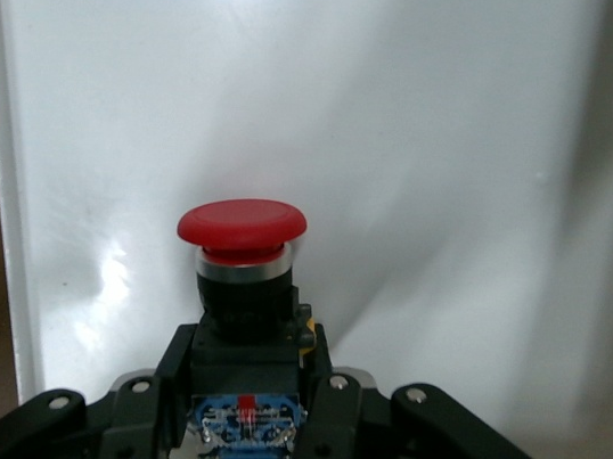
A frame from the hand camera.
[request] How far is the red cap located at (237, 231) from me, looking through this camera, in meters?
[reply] Close to 0.131 m.
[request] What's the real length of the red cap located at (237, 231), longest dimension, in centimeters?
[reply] It measures roughly 3.9 cm.
